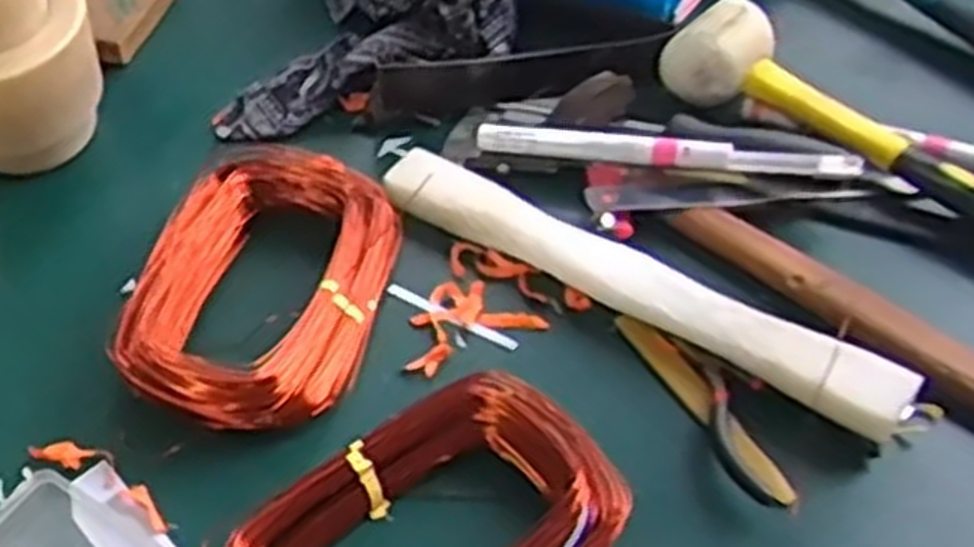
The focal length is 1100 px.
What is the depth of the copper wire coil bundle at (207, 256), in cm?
59.4
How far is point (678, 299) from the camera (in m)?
0.564
